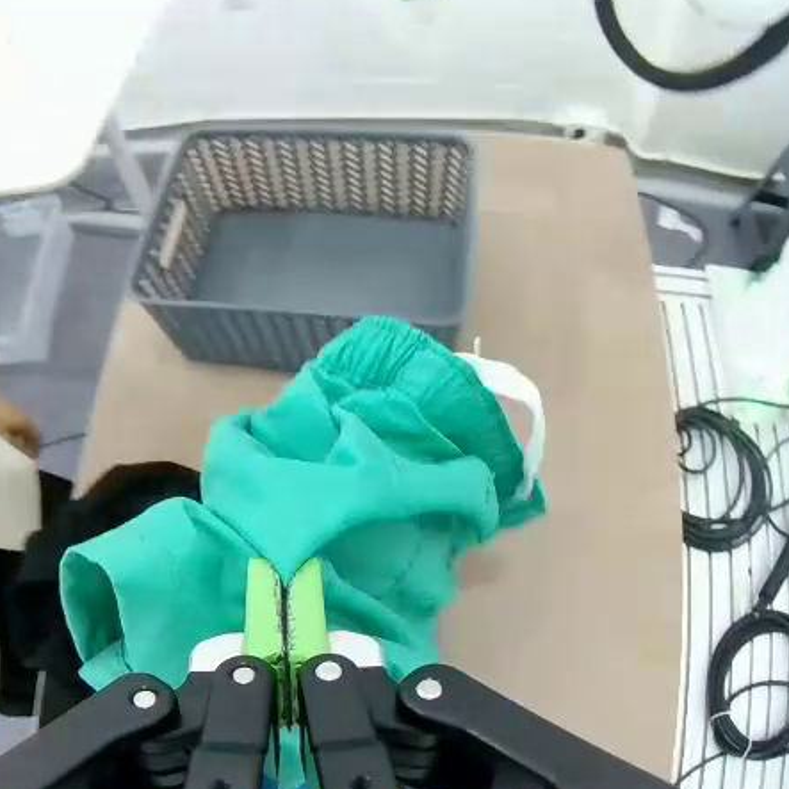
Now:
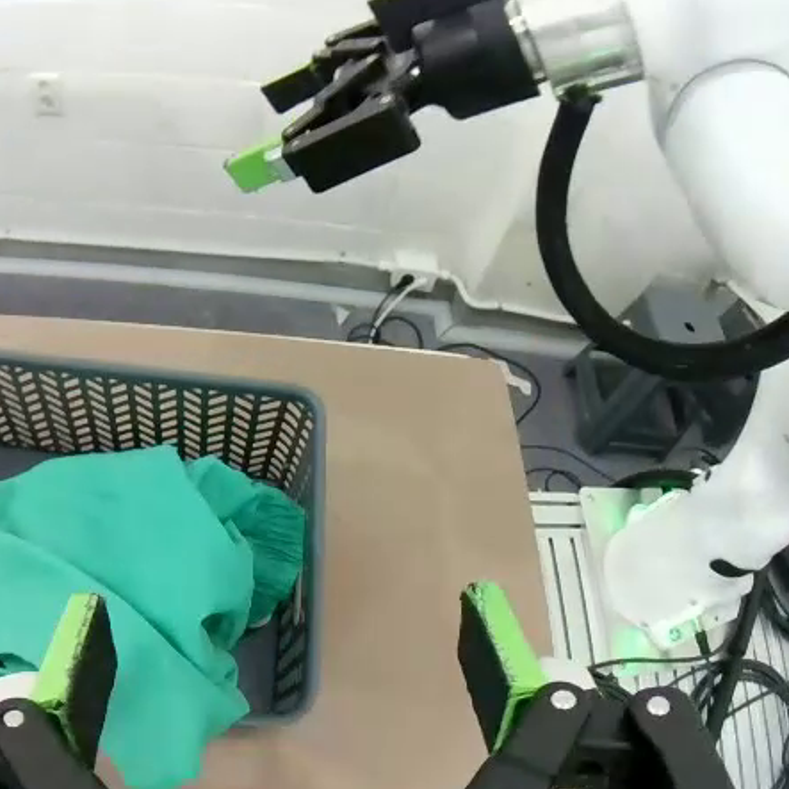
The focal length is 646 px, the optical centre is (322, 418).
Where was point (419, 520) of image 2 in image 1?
[559, 252]
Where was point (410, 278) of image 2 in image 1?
[582, 132]
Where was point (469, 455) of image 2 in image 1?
[598, 211]
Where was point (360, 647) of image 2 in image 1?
[513, 332]
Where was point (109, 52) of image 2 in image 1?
out of view
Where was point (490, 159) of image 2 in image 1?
[640, 20]
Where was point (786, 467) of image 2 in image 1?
out of view
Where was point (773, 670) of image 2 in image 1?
out of view
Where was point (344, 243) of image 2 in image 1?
[519, 102]
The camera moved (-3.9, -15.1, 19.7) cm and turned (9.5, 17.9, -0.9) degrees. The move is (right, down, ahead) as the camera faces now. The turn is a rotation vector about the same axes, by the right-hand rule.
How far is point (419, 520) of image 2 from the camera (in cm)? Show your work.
Same point in image 1: (559, 252)
Lens distortion: too large to triangulate
Depth ≈ 53.9 cm
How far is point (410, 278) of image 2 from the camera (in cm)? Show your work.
Same point in image 1: (582, 132)
Lens distortion: too large to triangulate
Depth ≈ 186.2 cm
